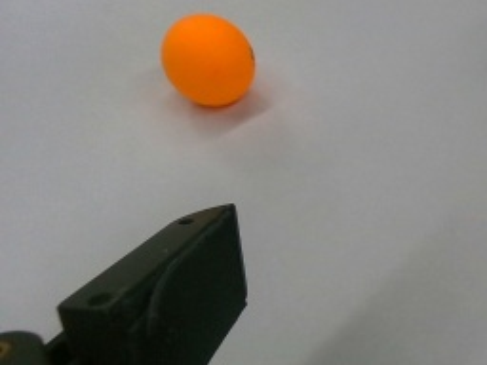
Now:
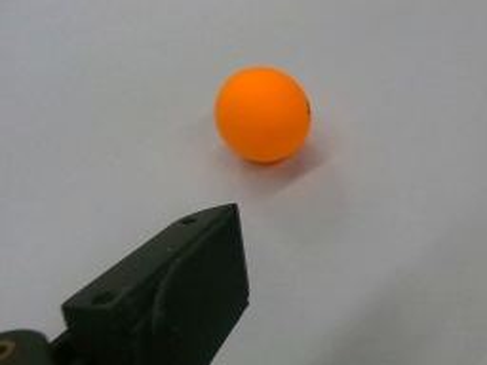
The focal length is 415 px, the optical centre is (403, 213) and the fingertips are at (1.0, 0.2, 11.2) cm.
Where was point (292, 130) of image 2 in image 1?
[237, 75]
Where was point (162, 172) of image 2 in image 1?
[113, 118]
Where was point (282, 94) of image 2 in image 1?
[226, 41]
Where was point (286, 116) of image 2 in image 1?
[231, 62]
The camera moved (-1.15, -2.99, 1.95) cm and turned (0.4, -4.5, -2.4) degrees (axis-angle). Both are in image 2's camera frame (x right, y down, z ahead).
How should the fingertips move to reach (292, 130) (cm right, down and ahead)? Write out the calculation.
Match in image 1: (237, 75)
Lens distortion: small
Without the rotation = (237, 75) rotated by (-0.4, 4.5, 2.4) degrees = (280, 76)
Shift in y = 76 - 130 = -54 px
Pixels from centre = 76 - 213 = -137 px
Depth = (focal length * move down - pixels from centre * move ahead) / shift = (415 * (-2.99) - (-137) * 1.95) / (-54) = (-1240.85 - (-267.15)) / (-54) = -973.7 / (-54) = 18.0 cm
Right of the camera = (x - centre x) * depth / focal length = (292 - 403) * 18.0 / 415 = -4.8 cm
Down from the camera = (y - centre y) * depth / focal length = (130 - 213) * 18.0 / 415 = -3.6 cm
Offset = (right, down, depth) - fingertips = (-4.8, -3.6, 18.0) - (1.0, 0.2, 11.2) = (-5.8, -3.8, 6.8) cm
Between the fingers? no
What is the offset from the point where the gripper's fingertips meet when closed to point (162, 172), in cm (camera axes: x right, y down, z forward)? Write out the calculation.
Match in image 1: (113, 118)
Lens distortion: small
Without the rotation = (113, 118) rotated by (-0.4, 4.5, 2.4) degrees = (163, 115)
Shift in y = 115 - 172 = -57 px
Pixels from centre = 115 - 213 = -98 px
Depth = (focal length * move down - pixels from centre * move ahead) / shift = (415 * (-2.99) - (-98) * 1.95) / (-57) = (-1240.85 - (-191.1)) / (-57) = -1049.75 / (-57) = 18.4 cm
Right of the camera = (x - centre x) * depth / focal length = (162 - 403) * 18.4 / 415 = -10.7 cm
Down from the camera = (y - centre y) * depth / focal length = (172 - 213) * 18.4 / 415 = -1.8 cm
Offset = (right, down, depth) - fingertips = (-10.7, -1.8, 18.4) - (1.0, 0.2, 11.2) = (-11.7, -2.0, 7.2) cm
Between the fingers? no
